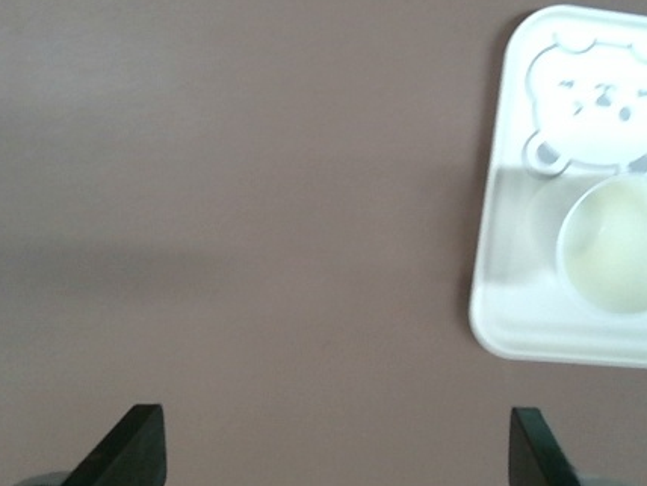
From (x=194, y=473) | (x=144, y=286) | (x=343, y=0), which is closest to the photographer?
(x=343, y=0)

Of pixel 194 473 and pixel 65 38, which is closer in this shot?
pixel 65 38

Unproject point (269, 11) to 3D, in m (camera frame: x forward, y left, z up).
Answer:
(0.344, 0.031, 0.137)

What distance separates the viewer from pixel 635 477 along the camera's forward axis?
403 mm

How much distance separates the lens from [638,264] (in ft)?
1.146

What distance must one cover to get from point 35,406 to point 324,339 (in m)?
0.192

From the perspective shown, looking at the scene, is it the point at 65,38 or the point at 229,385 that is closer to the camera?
the point at 65,38

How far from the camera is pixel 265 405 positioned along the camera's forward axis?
39.6 centimetres

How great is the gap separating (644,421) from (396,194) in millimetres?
238

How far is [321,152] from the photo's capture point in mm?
360

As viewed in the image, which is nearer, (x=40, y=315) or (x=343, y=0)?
(x=343, y=0)

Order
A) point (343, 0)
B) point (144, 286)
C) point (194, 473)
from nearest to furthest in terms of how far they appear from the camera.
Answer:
point (343, 0) → point (144, 286) → point (194, 473)

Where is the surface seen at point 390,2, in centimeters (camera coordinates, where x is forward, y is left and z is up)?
(34.1, -4.0, 14.3)

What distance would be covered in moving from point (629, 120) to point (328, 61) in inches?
7.52

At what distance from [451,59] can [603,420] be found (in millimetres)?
266

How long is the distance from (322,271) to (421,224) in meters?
0.069

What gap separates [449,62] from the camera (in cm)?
34.7

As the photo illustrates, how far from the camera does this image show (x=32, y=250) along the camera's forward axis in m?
0.377

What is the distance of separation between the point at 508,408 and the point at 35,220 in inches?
12.91

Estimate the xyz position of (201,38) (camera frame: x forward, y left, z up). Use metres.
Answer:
(0.348, 0.071, 0.121)

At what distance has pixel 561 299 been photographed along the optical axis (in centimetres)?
36.9

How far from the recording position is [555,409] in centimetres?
39.3

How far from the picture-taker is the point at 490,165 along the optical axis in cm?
35.3
